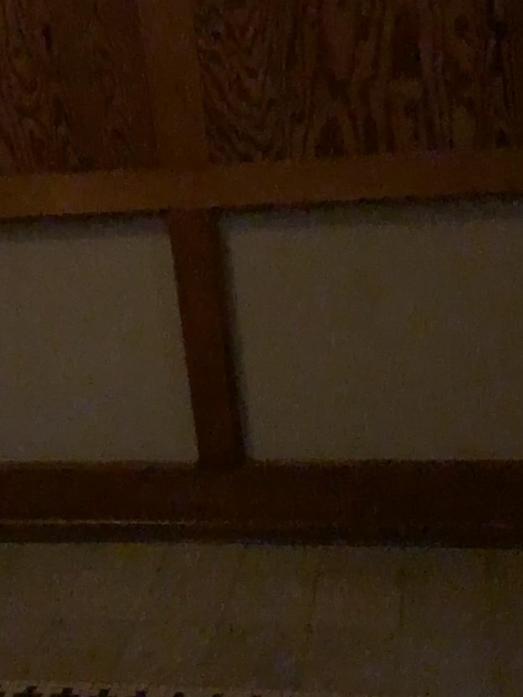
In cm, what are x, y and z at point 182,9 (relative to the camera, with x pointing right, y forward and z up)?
(-17, 209, 72)

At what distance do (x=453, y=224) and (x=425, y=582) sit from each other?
2.76ft

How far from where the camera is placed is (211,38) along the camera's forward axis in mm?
2101

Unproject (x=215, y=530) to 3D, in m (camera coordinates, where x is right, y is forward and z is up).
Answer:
(-0.12, 2.56, -0.47)

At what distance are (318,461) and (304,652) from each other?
0.50 m

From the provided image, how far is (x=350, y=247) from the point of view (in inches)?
89.1

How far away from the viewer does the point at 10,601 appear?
95.0 inches

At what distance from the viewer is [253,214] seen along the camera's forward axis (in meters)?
2.26

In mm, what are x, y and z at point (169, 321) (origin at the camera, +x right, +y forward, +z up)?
(-224, 2409, 65)

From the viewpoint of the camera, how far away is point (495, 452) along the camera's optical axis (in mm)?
2394

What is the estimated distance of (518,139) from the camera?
208 cm

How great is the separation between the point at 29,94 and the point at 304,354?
875 mm

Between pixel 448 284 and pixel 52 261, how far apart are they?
945 mm

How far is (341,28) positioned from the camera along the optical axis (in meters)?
2.05

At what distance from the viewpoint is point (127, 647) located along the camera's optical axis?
221 centimetres

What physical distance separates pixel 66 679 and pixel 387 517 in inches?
33.5

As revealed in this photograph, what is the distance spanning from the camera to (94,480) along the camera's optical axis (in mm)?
2595
